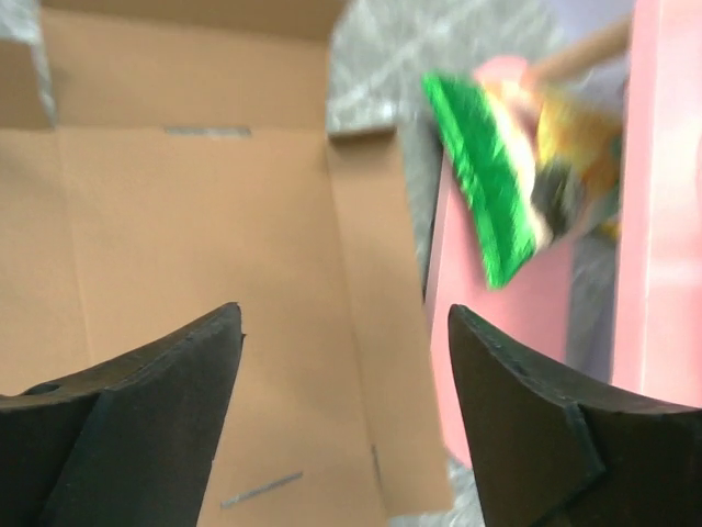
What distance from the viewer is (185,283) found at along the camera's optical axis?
288 mm

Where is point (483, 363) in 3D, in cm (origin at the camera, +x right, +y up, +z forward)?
(3.1, -2.5, 10.7)

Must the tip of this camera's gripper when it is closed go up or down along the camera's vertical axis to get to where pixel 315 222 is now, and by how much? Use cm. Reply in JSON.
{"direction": "up", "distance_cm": 4.9}

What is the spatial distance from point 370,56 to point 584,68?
195 mm

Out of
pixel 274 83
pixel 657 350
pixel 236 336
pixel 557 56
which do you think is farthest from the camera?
pixel 557 56

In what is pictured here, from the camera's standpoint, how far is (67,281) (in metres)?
0.26

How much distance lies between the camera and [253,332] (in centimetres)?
30.9

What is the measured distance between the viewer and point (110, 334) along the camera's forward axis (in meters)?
0.26

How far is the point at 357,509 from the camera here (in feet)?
1.10

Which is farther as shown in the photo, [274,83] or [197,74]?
[274,83]

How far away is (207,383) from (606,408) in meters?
0.09

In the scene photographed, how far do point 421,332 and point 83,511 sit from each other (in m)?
0.30

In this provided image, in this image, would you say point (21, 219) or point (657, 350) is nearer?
point (657, 350)

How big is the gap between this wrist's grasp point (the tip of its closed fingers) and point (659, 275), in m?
0.18

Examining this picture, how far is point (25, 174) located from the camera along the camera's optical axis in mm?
248

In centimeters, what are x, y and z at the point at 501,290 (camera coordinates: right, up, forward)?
(13.2, -2.7, 39.9)

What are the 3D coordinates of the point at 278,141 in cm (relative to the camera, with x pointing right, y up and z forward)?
(-6.2, 9.1, 32.9)

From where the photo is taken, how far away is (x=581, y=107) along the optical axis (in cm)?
35.5

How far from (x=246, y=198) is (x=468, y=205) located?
19.3 centimetres

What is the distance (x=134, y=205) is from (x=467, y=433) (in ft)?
0.81

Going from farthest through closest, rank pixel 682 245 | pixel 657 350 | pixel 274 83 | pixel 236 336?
pixel 274 83, pixel 682 245, pixel 657 350, pixel 236 336

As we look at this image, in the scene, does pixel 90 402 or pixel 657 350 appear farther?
pixel 657 350

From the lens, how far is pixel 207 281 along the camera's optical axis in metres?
0.30

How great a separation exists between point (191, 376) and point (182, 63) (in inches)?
10.48

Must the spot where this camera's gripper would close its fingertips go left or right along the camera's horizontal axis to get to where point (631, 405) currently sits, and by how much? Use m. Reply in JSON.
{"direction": "right", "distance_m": 0.046}

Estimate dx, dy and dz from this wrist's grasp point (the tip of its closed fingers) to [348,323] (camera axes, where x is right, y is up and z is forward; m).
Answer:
(-0.003, -0.031, 0.197)

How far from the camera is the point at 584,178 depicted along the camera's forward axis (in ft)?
1.08
